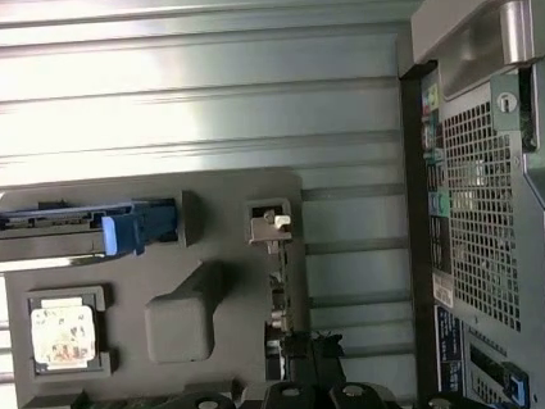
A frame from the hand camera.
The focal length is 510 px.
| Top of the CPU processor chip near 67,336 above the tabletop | 23 mm |
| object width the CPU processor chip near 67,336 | 50 mm |
